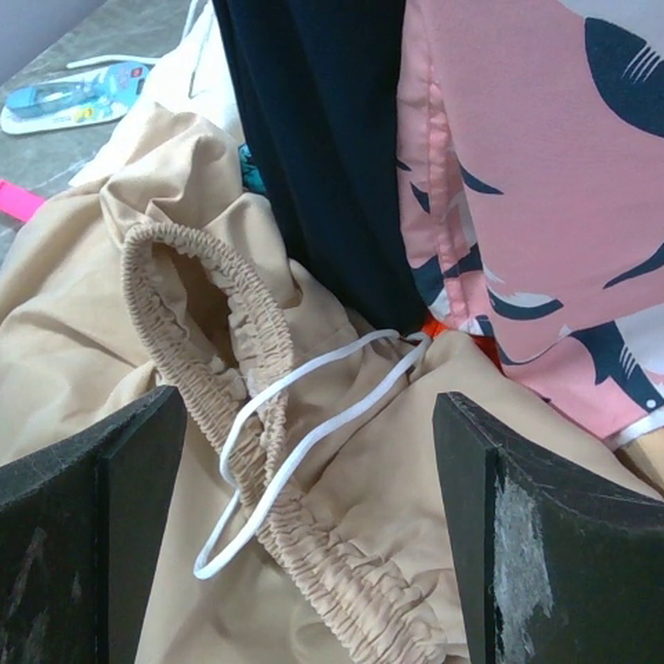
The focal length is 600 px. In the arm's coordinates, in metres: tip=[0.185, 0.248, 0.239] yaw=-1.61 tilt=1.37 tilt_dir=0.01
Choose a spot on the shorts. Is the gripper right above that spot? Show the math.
Shorts: pixel (67, 318)
Going straight down, the gripper lands at: (395, 525)
Offset right in the picture ~ -0.230 m
Offset up in the picture ~ 0.152 m
Picture right, in the arm's axes = (cos(yaw), sin(yaw)) = (cos(-1.61), sin(-1.61)) = (-0.039, -0.999)
Picture up, in the arm's axes = (-sin(yaw), cos(yaw)) = (0.999, -0.039)
Move = offset right * picture right + offset up * picture up = -0.230 * (-0.039, -0.999) + 0.152 * (0.999, -0.039) = (0.161, 0.224) m
Target = tip + move = (0.185, 0.248) + (0.161, 0.224) = (0.346, 0.472) m
Length of the move = sqrt(0.161**2 + 0.224**2) = 0.276 m
Lined up (within 0.02 m)? 0.276 >= 0.02, so no
